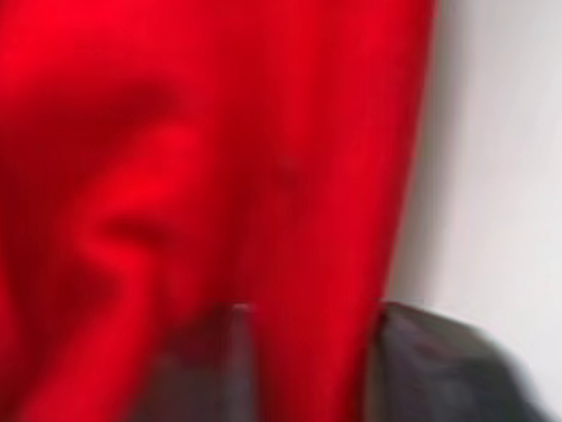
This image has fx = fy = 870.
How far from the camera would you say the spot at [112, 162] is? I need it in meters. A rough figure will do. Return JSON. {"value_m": 0.10}
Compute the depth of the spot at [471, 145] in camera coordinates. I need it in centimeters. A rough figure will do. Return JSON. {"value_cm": 11}
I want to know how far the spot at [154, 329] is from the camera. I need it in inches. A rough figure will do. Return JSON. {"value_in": 4}
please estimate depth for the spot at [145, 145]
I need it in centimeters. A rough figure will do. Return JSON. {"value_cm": 10}
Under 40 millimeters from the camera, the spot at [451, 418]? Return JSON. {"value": false}
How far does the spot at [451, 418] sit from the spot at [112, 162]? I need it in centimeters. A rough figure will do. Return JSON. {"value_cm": 5}
